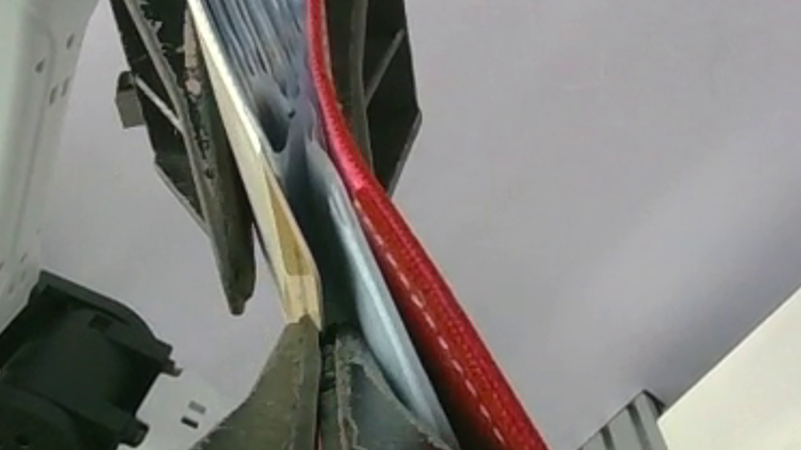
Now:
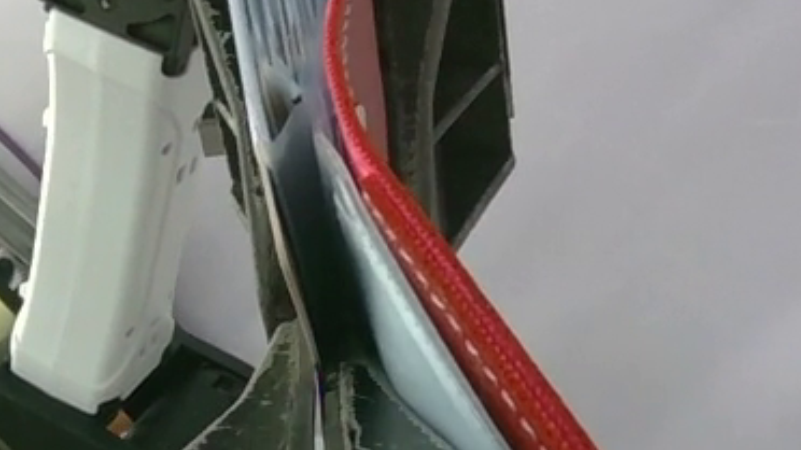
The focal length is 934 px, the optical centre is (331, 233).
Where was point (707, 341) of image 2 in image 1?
[531, 293]
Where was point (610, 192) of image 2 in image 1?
[436, 159]
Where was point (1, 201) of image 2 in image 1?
out of view
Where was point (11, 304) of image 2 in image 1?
out of view
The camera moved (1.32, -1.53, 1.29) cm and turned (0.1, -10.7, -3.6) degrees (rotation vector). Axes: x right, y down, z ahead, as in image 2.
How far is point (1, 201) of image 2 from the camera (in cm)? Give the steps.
In image 1: out of view, so can't triangulate
Depth: about 78.4 cm
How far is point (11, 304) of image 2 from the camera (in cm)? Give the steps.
In image 1: out of view, so can't triangulate
Depth: about 63.7 cm
